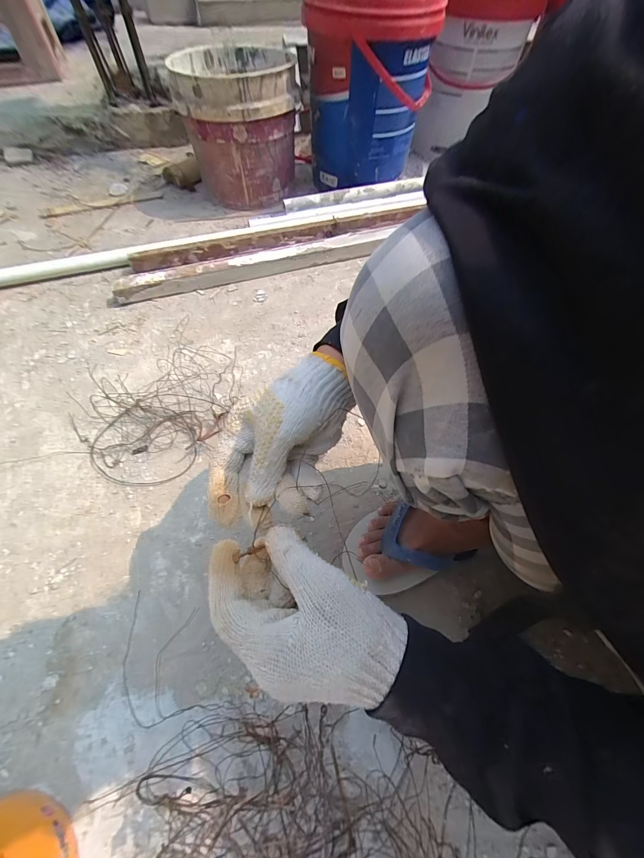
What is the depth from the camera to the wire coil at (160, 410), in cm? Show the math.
Edges: (78, 440), (235, 352)
Real span across the view ≈ 30.1 cm
Span in the image = √((235 − 78)² + (440 − 352)²) = 180 px
Focal length ≈ 350 px
Distance = focal length × real span / span in the image = 350 × 30.1 / 180 = 58.5 cm
